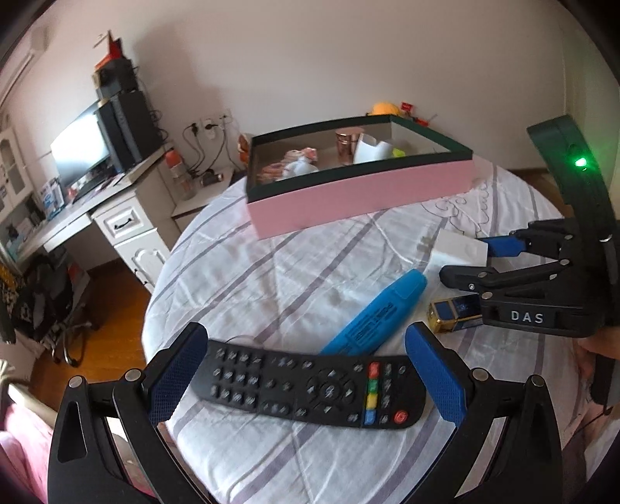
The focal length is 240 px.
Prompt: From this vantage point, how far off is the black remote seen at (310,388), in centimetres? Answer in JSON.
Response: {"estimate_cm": 12}

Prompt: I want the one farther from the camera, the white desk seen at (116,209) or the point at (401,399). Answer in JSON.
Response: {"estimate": "white desk seen at (116,209)"}

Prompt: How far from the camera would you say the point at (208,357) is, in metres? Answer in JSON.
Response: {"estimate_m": 0.14}

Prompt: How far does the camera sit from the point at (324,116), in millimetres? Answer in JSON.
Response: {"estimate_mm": 1163}

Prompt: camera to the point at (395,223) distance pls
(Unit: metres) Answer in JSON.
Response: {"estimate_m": 0.23}

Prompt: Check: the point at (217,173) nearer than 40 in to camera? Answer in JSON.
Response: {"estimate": false}

